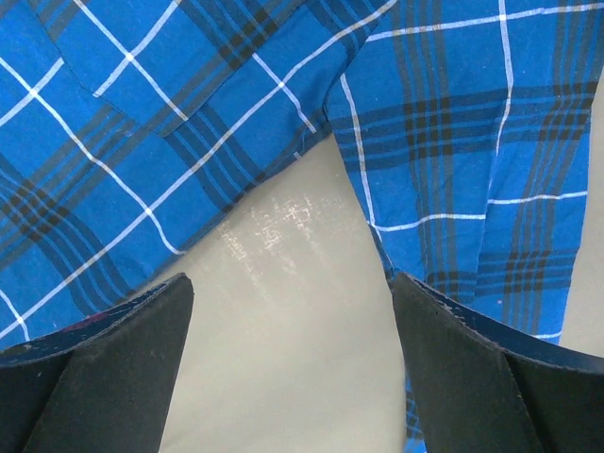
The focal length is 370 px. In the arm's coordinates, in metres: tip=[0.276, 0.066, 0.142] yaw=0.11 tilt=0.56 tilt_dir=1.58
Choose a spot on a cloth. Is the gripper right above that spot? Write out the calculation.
Cloth: pixel (149, 110)
Where the gripper would land: (283, 201)
Error right in the image ≈ -0.088 m
Error up in the image ≈ 0.063 m
Image right, in the arm's axes = (cos(yaw), sin(yaw)) = (cos(0.11), sin(0.11)) = (0.994, 0.110)
Image up, in the arm's axes = (-sin(yaw), cos(yaw)) = (-0.110, 0.994)
Move = error right * image right + error up * image up = -0.088 * (0.994, 0.110) + 0.063 * (-0.110, 0.994) = (-0.094, 0.053) m
New position = tip + move = (0.276, 0.066) + (-0.094, 0.053) = (0.182, 0.119) m
Distance to move = sqrt((-0.094)^2 + 0.053^2) = 0.108 m
Lined up (within 0.02 m)? 0.108 >= 0.02, so no
